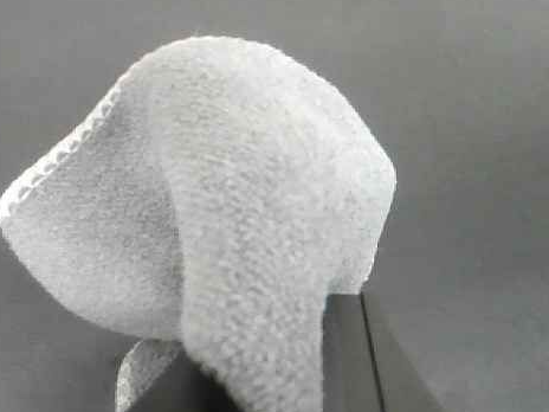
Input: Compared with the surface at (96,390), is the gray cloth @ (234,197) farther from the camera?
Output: no
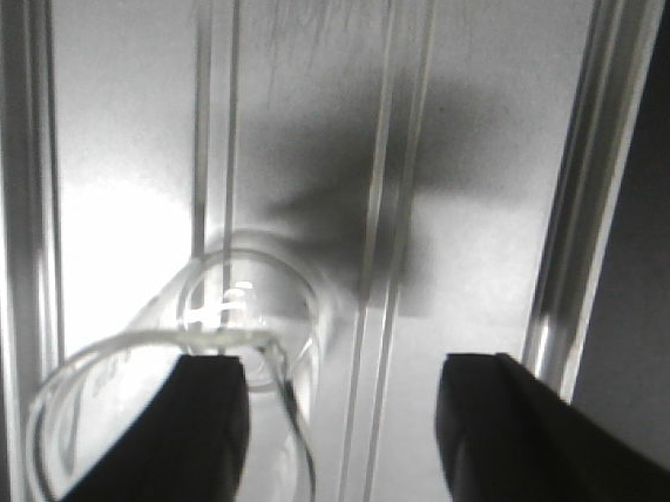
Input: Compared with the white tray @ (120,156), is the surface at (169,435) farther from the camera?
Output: no
